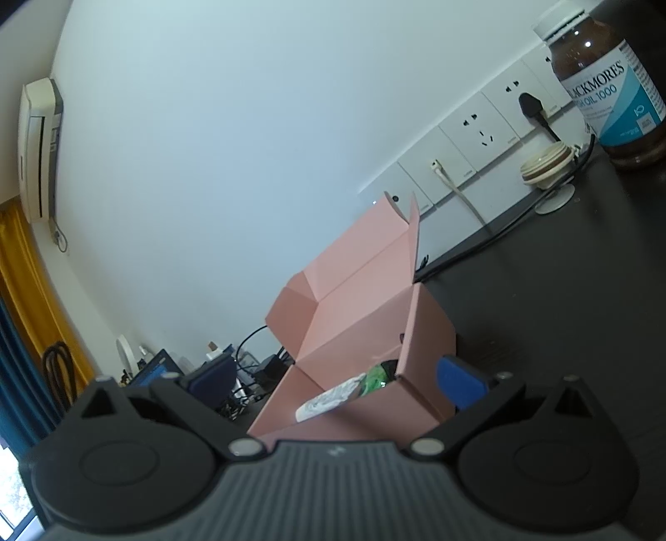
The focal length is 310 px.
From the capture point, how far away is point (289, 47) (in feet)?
1.33

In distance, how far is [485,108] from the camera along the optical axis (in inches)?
13.42

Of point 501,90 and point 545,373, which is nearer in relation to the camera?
point 545,373

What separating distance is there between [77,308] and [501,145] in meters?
1.93

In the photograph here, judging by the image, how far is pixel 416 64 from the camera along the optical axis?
13.90 inches

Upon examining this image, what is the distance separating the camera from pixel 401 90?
38.3cm

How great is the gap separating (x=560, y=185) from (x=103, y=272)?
1.52m

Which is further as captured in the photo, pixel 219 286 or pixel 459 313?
pixel 219 286

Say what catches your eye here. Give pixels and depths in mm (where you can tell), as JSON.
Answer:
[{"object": "box", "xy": [357, 333], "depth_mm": 288}, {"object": "brown supplement bottle", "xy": [612, 83]}]

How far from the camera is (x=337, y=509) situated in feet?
0.13

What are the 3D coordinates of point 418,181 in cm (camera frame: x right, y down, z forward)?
(12.6, -15.3, 43.6)

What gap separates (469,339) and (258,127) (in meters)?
0.50

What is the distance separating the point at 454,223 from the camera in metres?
0.44

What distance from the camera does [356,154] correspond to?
0.46m

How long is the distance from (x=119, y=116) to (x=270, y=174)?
587 millimetres

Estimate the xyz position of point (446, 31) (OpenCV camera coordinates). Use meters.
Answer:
(0.159, -0.359, 0.308)

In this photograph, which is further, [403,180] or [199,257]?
[199,257]

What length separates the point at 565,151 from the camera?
0.27m
